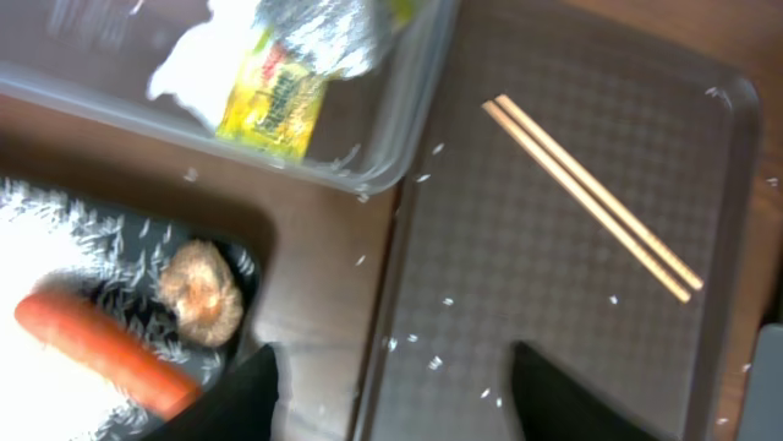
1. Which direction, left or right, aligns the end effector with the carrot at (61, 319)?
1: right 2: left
2
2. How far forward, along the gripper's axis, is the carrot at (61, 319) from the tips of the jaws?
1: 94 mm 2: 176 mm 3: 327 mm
1
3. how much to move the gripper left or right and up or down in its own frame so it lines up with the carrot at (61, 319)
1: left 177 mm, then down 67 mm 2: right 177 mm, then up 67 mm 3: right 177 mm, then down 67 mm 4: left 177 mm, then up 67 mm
1
